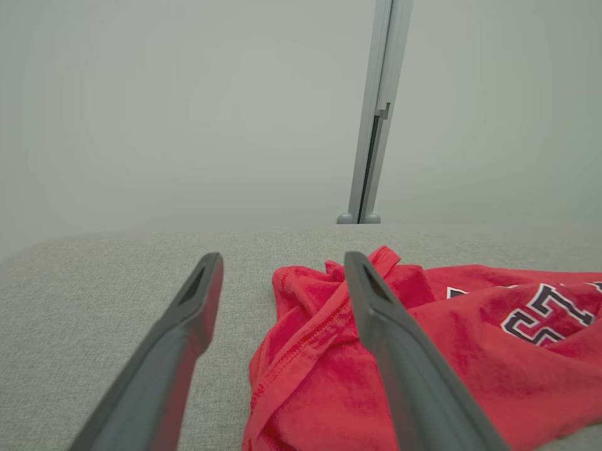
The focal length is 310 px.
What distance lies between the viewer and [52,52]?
56.9 centimetres

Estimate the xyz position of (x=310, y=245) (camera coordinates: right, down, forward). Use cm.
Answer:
(1.2, 2.6, 38.3)

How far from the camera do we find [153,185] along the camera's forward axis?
70.6 centimetres

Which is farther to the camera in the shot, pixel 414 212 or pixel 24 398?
pixel 414 212

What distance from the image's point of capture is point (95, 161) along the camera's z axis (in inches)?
26.24

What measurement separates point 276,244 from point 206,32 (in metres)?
0.47

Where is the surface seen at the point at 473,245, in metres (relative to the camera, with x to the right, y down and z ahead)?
(0.228, 0.027, 0.406)

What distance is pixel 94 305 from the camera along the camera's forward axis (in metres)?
0.27

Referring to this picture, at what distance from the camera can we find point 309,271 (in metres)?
0.28

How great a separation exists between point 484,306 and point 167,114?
0.66m

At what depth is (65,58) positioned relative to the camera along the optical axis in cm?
57.6

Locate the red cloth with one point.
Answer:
[454, 351]

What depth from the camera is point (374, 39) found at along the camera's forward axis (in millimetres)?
630

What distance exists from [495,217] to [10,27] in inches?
45.59

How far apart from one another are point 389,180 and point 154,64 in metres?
0.57

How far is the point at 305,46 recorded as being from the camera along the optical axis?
622mm

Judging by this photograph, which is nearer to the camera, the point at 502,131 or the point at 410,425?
the point at 410,425
